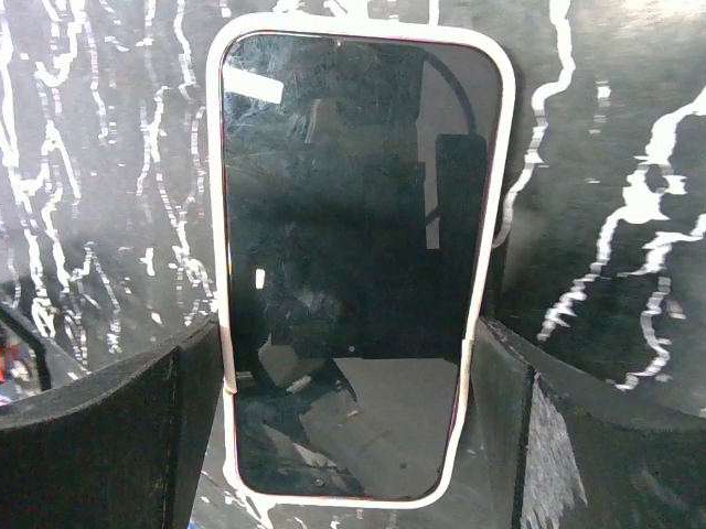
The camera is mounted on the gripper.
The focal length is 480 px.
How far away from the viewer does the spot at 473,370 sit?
about 13.7 centimetres
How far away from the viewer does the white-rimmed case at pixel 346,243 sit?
about 12.6 centimetres
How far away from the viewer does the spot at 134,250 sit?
about 25.6 centimetres
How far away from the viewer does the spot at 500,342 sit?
about 11.4 centimetres
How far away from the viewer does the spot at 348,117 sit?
about 11.6 centimetres
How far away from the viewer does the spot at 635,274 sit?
about 12.0 centimetres
